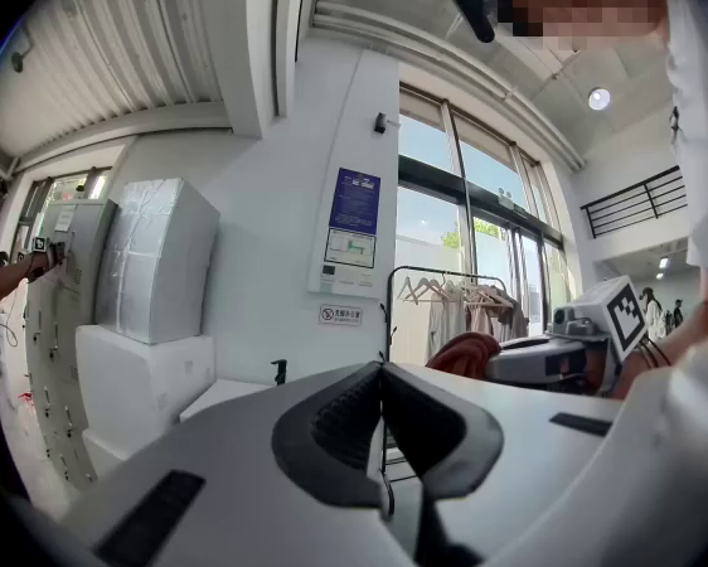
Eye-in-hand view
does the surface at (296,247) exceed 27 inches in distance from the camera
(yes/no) Yes
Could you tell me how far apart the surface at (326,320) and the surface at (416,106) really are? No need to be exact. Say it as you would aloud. One hundred twenty-four inches
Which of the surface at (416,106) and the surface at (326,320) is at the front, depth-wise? The surface at (326,320)
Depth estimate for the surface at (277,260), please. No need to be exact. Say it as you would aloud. Forty-two inches
